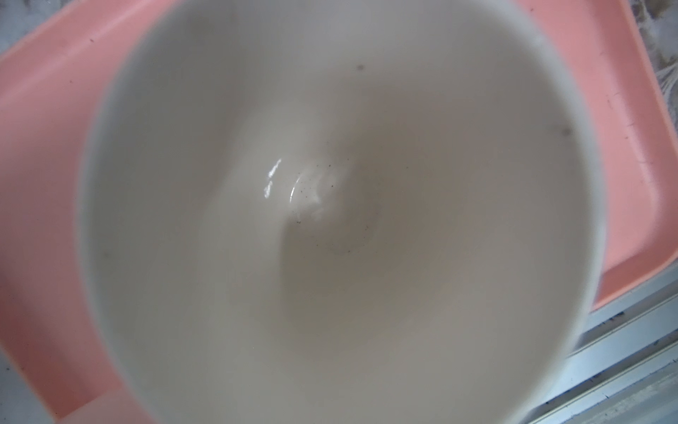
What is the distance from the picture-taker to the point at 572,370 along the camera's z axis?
0.161m

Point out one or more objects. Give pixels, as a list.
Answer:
- cream-lined cup (331, 219)

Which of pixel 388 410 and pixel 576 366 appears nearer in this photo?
pixel 388 410

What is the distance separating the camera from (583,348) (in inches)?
6.30

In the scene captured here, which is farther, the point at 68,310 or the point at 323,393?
the point at 68,310

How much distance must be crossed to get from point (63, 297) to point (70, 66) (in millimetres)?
126

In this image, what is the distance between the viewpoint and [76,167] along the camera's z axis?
138 mm

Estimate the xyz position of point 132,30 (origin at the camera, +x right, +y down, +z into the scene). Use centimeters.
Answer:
(-11.0, -9.8, 13.0)

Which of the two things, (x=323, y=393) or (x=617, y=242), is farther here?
(x=617, y=242)

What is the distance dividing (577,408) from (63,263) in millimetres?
346

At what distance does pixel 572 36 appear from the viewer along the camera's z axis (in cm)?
13.3

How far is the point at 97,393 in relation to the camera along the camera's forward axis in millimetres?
152

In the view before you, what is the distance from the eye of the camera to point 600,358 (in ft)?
0.526

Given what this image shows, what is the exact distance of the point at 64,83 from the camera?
0.434 ft

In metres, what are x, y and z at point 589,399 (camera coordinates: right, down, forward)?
(0.175, 0.112, 0.162)

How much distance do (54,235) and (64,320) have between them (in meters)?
0.050

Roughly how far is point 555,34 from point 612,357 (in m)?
0.196

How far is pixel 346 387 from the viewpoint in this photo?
60mm
